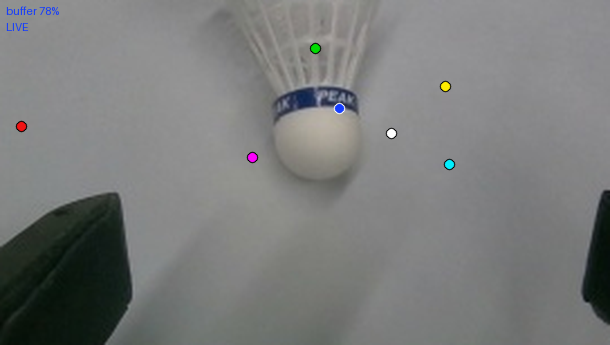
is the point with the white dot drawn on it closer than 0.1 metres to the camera No
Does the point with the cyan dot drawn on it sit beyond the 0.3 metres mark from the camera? No
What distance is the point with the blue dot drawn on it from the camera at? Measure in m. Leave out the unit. 0.138
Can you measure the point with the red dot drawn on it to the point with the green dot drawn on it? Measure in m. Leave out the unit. 0.086
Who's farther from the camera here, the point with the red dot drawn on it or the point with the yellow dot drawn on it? point with the yellow dot drawn on it
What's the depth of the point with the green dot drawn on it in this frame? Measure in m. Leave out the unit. 0.142
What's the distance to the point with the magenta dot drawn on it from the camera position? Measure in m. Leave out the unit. 0.152
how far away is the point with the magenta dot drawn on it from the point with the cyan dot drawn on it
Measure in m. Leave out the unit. 0.071
